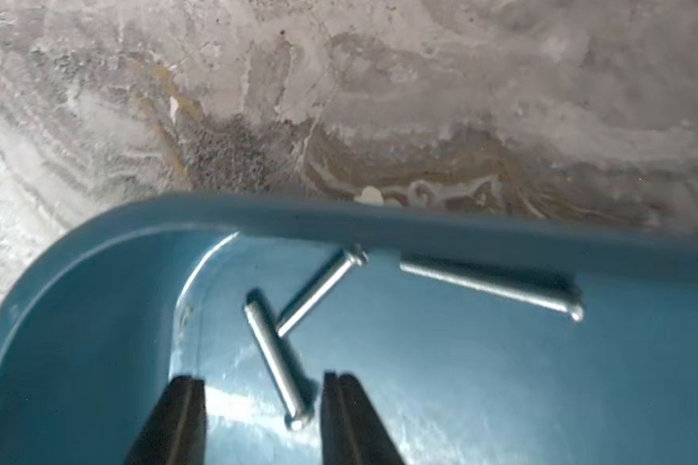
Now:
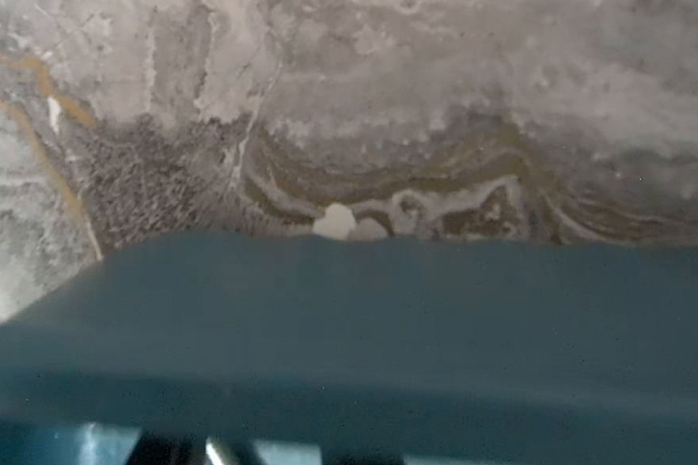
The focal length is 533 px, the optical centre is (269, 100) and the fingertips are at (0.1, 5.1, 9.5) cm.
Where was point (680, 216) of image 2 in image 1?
[611, 211]
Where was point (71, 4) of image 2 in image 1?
[193, 33]
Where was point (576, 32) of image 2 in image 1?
[542, 79]
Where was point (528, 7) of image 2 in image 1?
[510, 59]
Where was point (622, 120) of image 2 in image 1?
[572, 141]
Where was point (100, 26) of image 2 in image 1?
[213, 50]
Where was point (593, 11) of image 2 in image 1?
[554, 65]
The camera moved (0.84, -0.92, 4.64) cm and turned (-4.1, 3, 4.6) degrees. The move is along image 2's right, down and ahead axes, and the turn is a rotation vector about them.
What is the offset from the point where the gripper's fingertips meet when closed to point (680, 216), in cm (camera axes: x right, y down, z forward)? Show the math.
Match in image 1: (611, 211)
Lens distortion: small
With the camera's turn undone = (611, 211) rotated by (4.1, -3, -4.6) degrees = (576, 144)
Shift in x = 576 − 680 = -104 px
Pixels from centre = 576 − 269 = 307 px
Depth = (focal length × move right − pixels from centre × move ahead) / shift = (533 × 0.84 − 307 × 4.64) / (-104) = (447.72 − 1424.48) / (-104) = -976.76 / (-104) = 9.4 cm
Right of the camera ≈ 7.3 cm
Down from the camera ≈ 1.9 cm
Offset = (right, down, depth) − fingertips = (7.3, 1.9, 9.4) − (0.1, 5.1, 9.5) = (7.2, -3.2, -0.1) cm
Is that point where the fingertips would close? no
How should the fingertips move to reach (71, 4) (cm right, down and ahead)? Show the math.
Match in image 1: (193, 33)
Lens distortion: small
With the camera's turn undone = (193, 33) rotated by (4.1, -3, -4.6) degrees = (156, 1)
Shift in x = 156 − 71 = 85 px
Pixels from centre = 156 − 269 = -113 px
Depth = (focal length × move right − pixels from centre × move ahead) / shift = (533 × 0.84 − (-113) × 4.64) / 85 = (447.72 − (-524.32)) / 85 = 972.04 / 85 = 11.4 cm
Right of the camera ≈ -4.2 cm
Down from the camera ≈ -1.9 cm
Offset = (right, down, depth) − fingertips = (-4.2, -1.9, 11.4) − (0.1, 5.1, 9.5) = (-4.3, -7.0, 1.9) cm
Is that point where the fingertips would close? no
